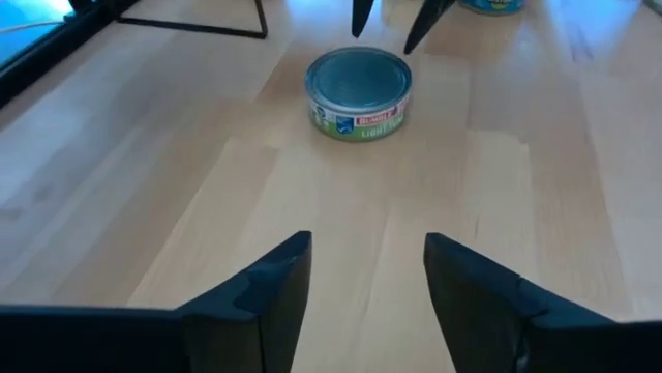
**Check whether the tuna can at (359, 77) sits less than 5 inches away from the jaw tips. Answer yes or no.**
no

